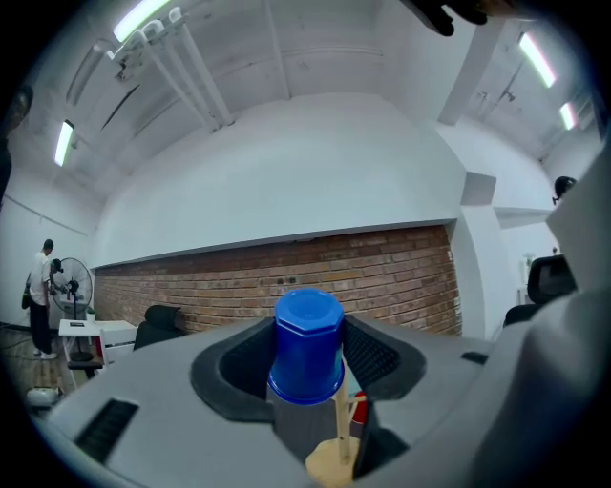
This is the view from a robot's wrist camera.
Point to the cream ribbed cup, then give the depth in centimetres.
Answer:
I don't see the cream ribbed cup anywhere in the frame.
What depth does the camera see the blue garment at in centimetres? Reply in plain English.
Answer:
I can't find the blue garment in this picture.
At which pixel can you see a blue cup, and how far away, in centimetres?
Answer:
308,342, 6.3 centimetres
